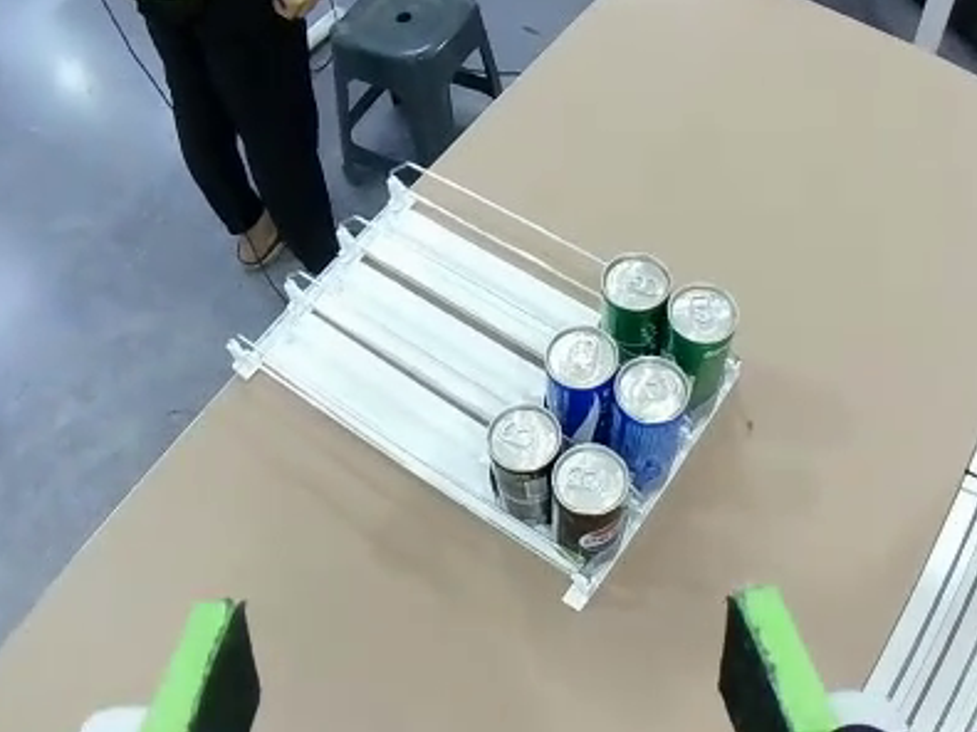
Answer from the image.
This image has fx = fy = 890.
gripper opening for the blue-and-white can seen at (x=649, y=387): 4.8 centimetres.
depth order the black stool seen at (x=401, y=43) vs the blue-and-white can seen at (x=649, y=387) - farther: The black stool.
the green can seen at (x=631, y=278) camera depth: 64.7 centimetres.
